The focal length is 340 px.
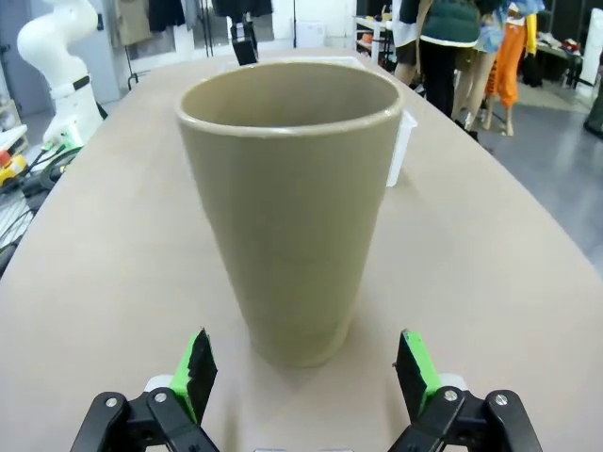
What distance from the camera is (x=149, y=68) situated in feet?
11.48

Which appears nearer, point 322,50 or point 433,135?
point 433,135

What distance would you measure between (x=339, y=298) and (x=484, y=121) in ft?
9.67

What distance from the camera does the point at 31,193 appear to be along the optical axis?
62.3 centimetres

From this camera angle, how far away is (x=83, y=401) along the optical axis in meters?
0.18

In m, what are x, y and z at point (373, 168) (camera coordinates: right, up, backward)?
(0.024, 0.024, -0.113)

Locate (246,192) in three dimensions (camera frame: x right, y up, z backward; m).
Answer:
(-0.018, 0.015, -0.109)

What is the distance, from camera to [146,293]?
0.25 metres

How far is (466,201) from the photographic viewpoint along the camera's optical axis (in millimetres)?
327

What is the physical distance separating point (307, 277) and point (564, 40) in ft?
19.99

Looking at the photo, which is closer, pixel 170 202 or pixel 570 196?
pixel 170 202

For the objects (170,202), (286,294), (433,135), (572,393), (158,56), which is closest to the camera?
(286,294)

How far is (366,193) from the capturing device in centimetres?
12.0

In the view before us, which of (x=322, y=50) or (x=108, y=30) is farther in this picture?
(x=108, y=30)

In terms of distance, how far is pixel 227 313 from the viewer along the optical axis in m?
0.24

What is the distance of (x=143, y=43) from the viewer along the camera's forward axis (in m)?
3.27

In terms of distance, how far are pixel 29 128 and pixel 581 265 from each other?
197.57 inches

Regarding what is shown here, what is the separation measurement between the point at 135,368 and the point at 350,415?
0.468ft

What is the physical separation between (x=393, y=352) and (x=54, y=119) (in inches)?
37.90

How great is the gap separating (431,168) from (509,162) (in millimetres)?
2201

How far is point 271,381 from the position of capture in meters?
0.20

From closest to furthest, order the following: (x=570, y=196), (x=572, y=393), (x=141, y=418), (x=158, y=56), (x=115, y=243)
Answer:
1. (x=141, y=418)
2. (x=572, y=393)
3. (x=115, y=243)
4. (x=570, y=196)
5. (x=158, y=56)

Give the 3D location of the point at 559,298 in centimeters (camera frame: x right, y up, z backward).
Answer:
(21.6, -5.0, -22.9)
